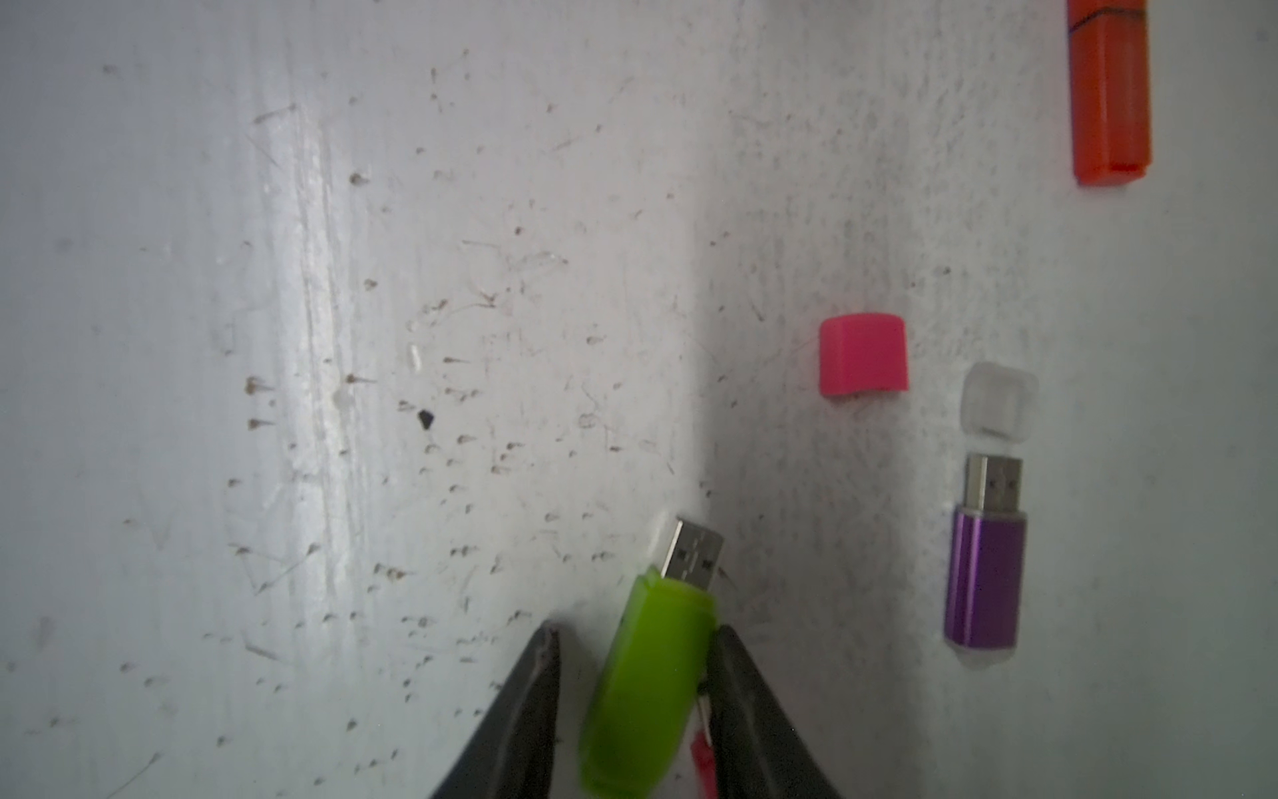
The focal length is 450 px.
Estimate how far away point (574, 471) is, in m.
0.10
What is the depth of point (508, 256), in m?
0.10
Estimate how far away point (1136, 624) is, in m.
0.13
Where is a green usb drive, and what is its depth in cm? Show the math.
Pixel: (654, 667)
Endpoints: (611, 648), (698, 680)
Size in pixels = sqrt((698 - 611)^2 + (680 - 648)^2) = 93 px
Physical size: about 2.0 cm
Distance from the camera = focal length * physical size / size in pixels = 450 * 2.0 / 93 = 9.7 cm
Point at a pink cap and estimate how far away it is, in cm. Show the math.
Pixel: (862, 339)
Endpoints: (819, 357), (906, 350)
Size in pixels = sqrt((906 - 819)^2 + (357 - 350)^2) = 87 px
Physical size: about 2.0 cm
Distance from the camera = focal length * physical size / size in pixels = 450 * 2.0 / 87 = 10.3 cm
